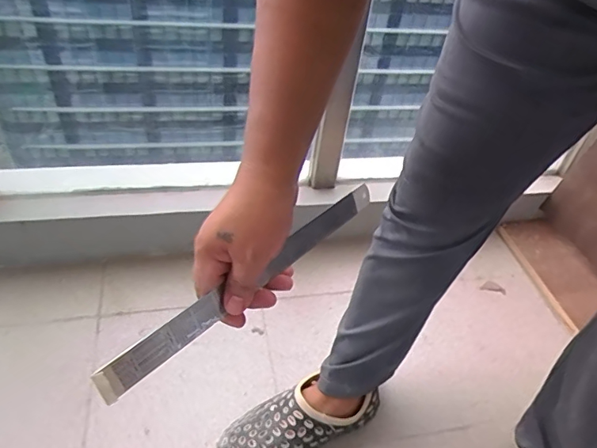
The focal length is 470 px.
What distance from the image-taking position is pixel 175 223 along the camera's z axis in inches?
37.94

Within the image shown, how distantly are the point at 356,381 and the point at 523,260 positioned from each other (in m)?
0.579

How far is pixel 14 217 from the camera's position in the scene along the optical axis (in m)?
0.891

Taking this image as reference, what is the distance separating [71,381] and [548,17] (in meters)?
0.827

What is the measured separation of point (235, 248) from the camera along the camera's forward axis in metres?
0.376

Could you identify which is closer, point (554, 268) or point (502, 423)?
point (502, 423)

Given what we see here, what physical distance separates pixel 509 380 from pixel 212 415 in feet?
1.746

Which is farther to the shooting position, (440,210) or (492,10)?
(440,210)

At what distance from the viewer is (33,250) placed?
3.040 ft

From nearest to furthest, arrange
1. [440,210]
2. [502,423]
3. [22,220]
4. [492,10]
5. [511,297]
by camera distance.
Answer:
[492,10] < [440,210] < [502,423] < [22,220] < [511,297]

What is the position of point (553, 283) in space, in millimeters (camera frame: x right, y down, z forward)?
(549, 129, 1020)

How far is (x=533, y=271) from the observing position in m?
1.039

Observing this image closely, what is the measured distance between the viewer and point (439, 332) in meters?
0.930

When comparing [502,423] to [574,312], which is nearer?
[502,423]

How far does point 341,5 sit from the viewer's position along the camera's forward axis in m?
0.370

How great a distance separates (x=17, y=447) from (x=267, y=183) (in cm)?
62.3

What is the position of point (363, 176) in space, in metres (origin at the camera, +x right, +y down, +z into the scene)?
(0.146, -0.107, 1.072)

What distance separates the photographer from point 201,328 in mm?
399

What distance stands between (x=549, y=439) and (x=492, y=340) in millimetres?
283

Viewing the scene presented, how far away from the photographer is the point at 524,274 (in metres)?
1.054

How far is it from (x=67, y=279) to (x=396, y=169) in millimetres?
746

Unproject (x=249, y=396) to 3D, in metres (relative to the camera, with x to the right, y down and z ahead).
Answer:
(-0.083, 0.295, 0.811)

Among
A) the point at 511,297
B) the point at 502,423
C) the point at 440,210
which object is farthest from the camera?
the point at 511,297
